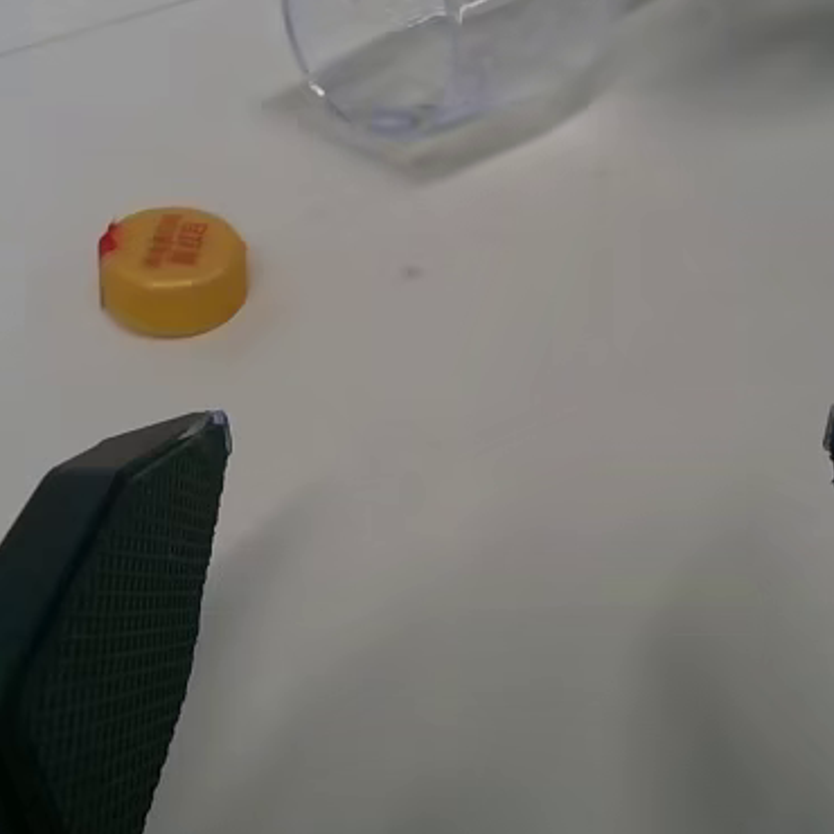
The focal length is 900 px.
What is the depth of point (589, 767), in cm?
12.2
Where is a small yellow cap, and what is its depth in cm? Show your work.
Pixel: (170, 260)
Edges: (100, 272), (246, 272)
Size in the image = 246 − 100 = 146 px
Real size ≈ 2.8 cm
Depth = focal length × real size ÷ size in the image = 900 × 2.8 ÷ 146 = 17.3 cm
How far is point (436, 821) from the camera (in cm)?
11.5
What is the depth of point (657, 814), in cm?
11.7
